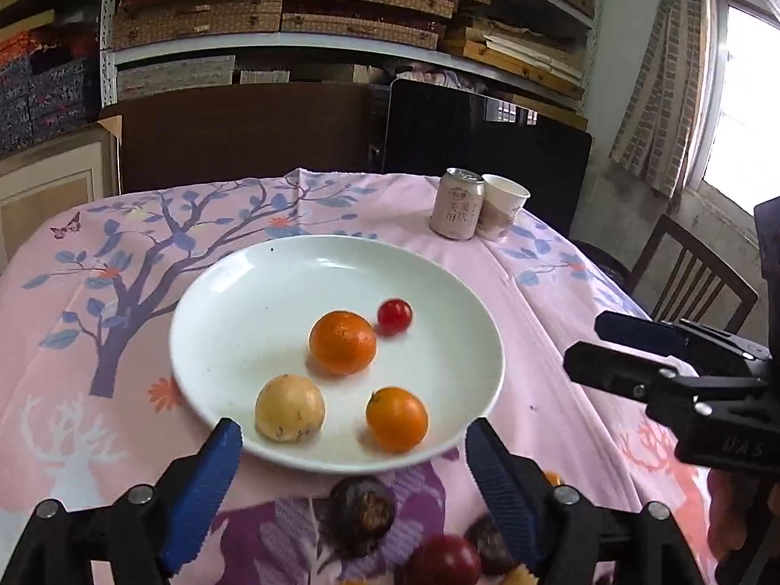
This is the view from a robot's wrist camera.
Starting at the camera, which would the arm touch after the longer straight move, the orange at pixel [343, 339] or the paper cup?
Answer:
the paper cup
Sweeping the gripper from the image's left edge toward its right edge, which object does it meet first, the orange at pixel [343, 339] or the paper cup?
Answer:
the orange
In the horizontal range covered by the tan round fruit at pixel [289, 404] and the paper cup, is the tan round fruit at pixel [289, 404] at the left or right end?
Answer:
left
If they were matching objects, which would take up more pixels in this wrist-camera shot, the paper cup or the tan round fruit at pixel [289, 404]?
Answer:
the tan round fruit
